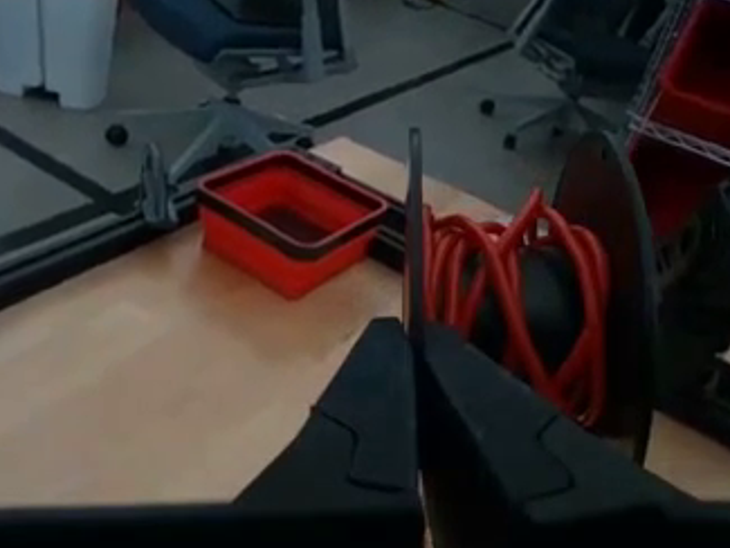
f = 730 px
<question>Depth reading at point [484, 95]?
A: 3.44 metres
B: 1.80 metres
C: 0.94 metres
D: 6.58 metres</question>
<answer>A</answer>
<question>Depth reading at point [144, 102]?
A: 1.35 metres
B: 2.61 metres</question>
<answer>B</answer>
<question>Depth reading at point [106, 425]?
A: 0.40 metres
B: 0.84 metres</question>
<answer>A</answer>
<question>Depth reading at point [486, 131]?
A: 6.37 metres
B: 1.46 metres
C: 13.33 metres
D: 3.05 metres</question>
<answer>D</answer>
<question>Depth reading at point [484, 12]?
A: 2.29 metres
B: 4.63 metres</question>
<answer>B</answer>
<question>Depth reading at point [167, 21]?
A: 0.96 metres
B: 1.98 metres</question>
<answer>B</answer>
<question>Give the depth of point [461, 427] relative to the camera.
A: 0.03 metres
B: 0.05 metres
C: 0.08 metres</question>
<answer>C</answer>
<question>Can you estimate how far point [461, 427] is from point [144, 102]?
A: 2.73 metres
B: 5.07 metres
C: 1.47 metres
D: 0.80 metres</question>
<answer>A</answer>
